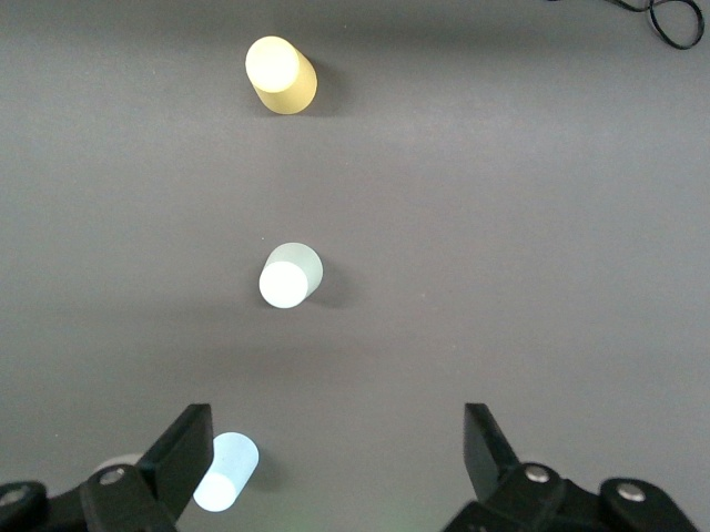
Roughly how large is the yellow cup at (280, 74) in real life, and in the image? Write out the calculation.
Actual span ≈ 9.9 cm
Edges: (258, 40), (304, 109)
Span in the image = √((304 − 258)² + (109 − 40)²) = 83 px
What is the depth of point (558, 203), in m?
0.560
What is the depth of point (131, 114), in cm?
54.6
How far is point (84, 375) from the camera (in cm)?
61.8
